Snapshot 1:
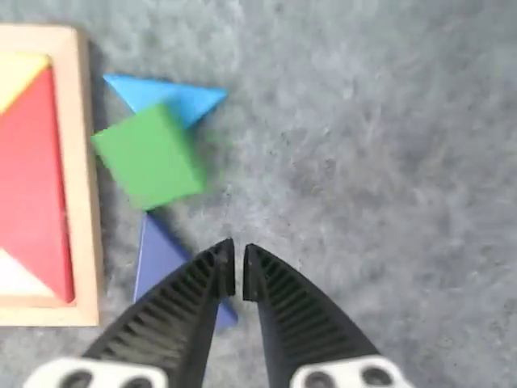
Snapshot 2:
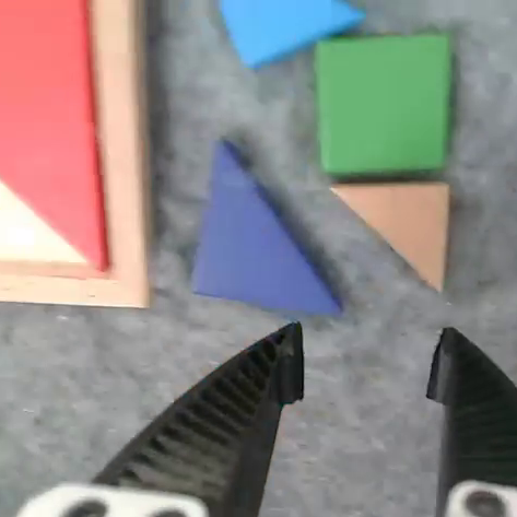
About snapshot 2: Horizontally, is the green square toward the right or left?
right
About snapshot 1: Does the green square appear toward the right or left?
left
